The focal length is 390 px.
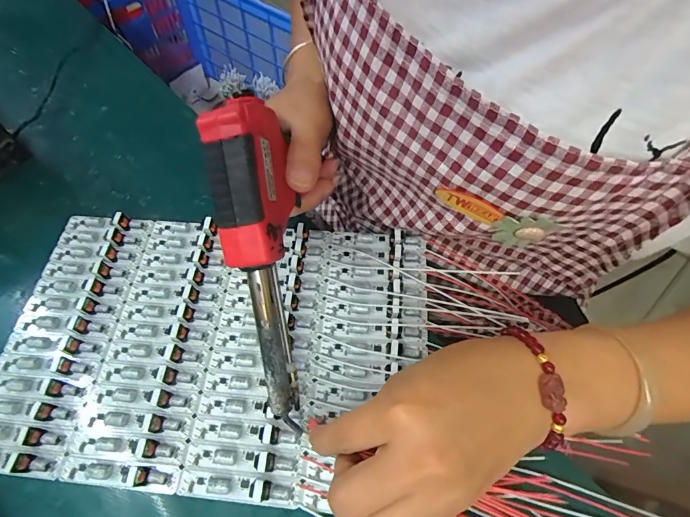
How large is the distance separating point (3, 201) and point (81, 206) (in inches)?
3.02

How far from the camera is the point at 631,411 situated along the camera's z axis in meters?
0.200

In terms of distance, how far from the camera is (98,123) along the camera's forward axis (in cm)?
38.6

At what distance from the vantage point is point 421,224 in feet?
0.906

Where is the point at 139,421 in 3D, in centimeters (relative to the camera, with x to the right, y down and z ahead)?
(-13.3, 10.6, 24.2)

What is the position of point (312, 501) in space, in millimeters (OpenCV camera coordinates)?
(-19, 143, 222)

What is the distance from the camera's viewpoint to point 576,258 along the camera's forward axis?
27.6cm

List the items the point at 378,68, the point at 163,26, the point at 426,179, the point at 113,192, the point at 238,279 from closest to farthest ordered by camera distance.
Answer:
the point at 378,68 < the point at 426,179 < the point at 238,279 < the point at 113,192 < the point at 163,26

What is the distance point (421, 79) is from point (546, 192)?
3.34 inches

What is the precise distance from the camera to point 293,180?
0.755 feet

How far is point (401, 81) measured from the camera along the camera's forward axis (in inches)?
8.17

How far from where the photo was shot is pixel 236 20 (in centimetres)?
117.5

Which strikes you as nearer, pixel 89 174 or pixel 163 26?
pixel 89 174

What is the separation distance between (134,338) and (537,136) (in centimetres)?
27.9

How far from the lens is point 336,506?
173 millimetres

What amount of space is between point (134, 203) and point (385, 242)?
0.718 ft

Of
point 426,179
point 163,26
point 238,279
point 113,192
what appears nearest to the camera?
point 426,179

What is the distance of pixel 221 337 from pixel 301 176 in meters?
0.129

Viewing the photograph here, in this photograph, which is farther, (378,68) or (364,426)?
(378,68)

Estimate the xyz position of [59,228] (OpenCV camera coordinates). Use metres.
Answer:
(-0.241, -0.025, 0.318)

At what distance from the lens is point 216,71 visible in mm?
1465

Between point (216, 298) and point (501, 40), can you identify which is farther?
point (216, 298)
